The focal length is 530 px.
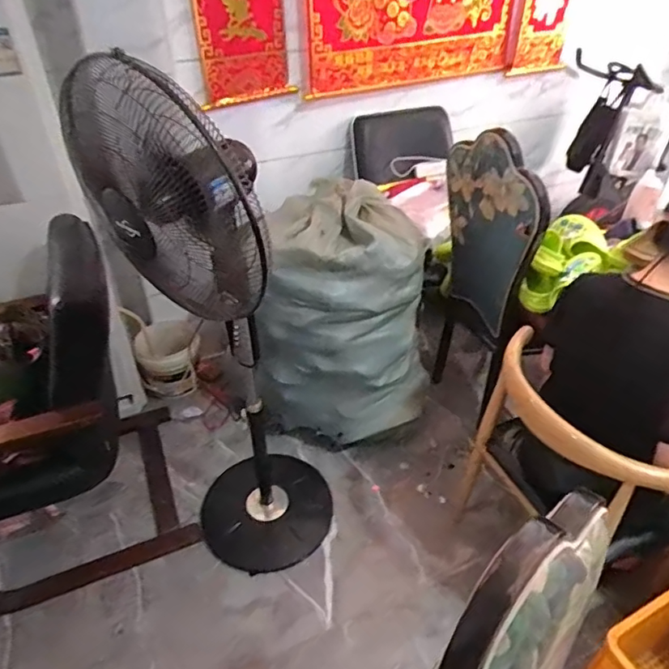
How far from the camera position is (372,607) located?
5.200ft

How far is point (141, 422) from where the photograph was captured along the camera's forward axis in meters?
2.170

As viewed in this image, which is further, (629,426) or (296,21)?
(296,21)

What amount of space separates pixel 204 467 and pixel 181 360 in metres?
0.497

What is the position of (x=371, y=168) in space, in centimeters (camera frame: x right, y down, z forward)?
(17.8, -79.9, 255.2)

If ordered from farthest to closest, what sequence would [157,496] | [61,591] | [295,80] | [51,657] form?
[295,80]
[157,496]
[61,591]
[51,657]

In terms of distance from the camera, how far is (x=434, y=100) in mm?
2527

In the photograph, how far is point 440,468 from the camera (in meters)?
2.009

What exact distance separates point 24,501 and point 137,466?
59.2 centimetres

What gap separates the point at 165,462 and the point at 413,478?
0.950m

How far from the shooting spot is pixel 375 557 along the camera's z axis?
5.606 feet

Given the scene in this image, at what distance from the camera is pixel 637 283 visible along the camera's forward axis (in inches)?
43.15

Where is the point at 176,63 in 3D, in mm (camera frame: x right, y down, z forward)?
(-512, -880, 1717)

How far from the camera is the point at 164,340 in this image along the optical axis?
2.186 m

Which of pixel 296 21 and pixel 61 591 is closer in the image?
pixel 61 591

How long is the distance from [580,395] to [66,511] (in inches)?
68.23

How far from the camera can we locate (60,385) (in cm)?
149.8

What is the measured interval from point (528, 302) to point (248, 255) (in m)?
1.004

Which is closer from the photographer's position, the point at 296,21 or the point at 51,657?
the point at 51,657

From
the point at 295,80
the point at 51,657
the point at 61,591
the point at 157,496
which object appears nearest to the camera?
the point at 51,657

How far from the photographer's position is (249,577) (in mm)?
1697

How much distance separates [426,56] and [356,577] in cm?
216.5

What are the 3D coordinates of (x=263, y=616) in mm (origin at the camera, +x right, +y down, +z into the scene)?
(-213, 850, 1592)
